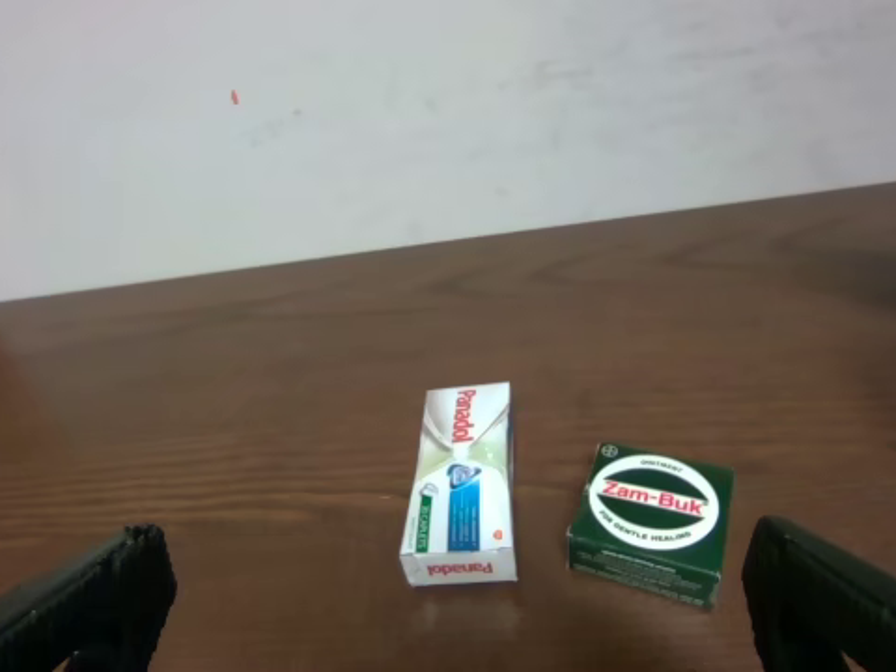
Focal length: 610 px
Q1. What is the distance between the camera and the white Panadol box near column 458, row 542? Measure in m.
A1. 0.27 m

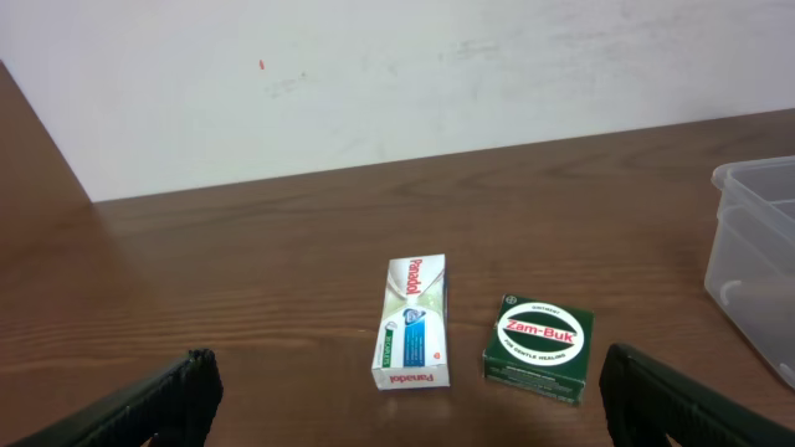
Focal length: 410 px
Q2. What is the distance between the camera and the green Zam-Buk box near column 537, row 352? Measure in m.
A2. 0.26 m

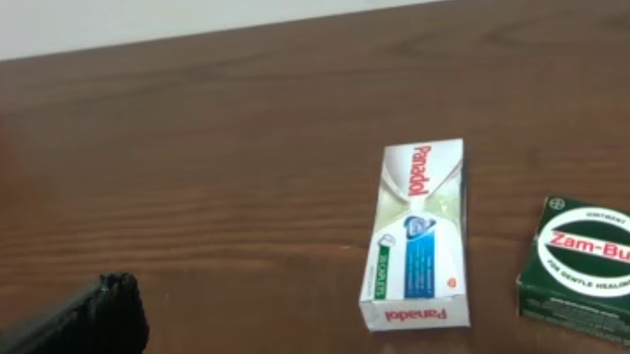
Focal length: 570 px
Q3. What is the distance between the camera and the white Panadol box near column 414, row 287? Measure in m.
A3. 0.27 m

